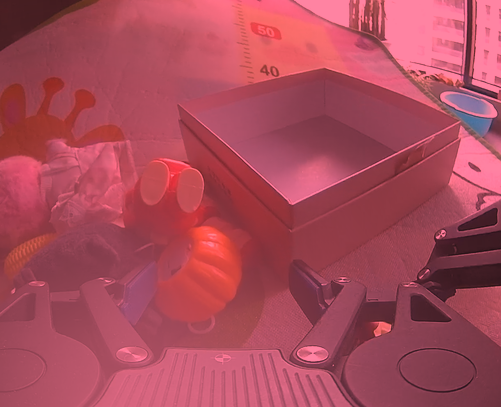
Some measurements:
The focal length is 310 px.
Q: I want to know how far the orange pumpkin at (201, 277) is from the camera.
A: 15.7 cm.
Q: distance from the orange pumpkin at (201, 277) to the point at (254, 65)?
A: I get 37.3 cm.
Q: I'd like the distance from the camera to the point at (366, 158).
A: 30.8 cm or so.
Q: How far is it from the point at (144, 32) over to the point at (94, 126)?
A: 16.1 cm or so.
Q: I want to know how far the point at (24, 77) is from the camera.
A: Around 29.5 cm.
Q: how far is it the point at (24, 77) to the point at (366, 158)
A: Just about 43.1 cm.
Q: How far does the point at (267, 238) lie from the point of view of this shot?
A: The depth is 19.7 cm.
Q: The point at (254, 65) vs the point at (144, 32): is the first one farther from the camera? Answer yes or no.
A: yes
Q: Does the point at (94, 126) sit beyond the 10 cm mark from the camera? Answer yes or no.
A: yes
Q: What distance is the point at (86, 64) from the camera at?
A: 32.5 cm from the camera.
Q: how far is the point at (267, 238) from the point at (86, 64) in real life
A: About 32.4 cm, straight-line.
